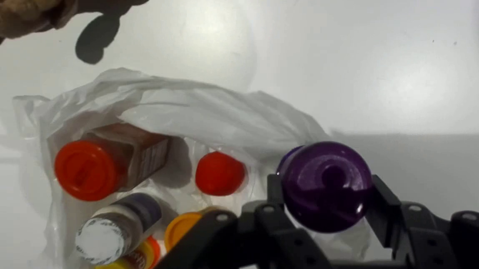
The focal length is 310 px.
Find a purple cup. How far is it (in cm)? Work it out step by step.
Position in the image: (323, 171)
Opposite edges: (315, 143), (339, 231)
Size in pixels = √((339 − 315)² + (231 − 143)²) = 91 px
Real size ≈ 4.5 cm
Depth = focal length × real size / size in pixels = 310 × 4.5 / 91 = 15.3 cm
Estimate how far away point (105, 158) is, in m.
0.202
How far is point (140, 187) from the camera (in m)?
0.312
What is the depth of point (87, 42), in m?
0.293
